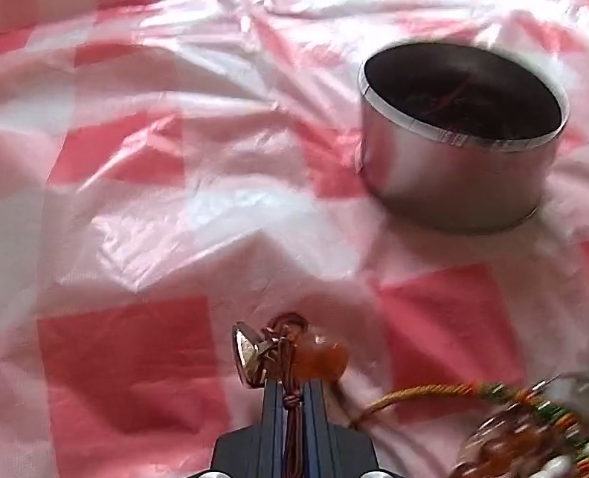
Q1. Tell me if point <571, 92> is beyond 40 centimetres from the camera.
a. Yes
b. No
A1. b.

